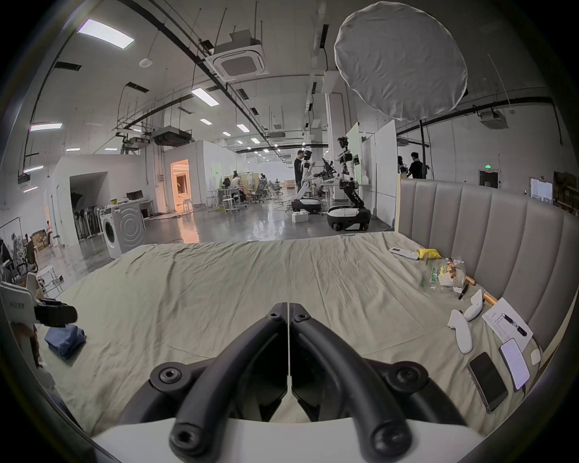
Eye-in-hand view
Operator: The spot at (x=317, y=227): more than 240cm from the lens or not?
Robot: yes
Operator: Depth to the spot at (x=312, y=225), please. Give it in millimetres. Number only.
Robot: 3168
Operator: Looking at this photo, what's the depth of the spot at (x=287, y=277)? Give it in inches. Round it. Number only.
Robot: 24
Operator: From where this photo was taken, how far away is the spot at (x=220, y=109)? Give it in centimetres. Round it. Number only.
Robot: 545
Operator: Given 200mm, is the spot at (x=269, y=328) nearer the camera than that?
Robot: yes
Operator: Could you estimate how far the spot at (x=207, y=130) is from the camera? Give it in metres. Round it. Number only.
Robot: 6.26
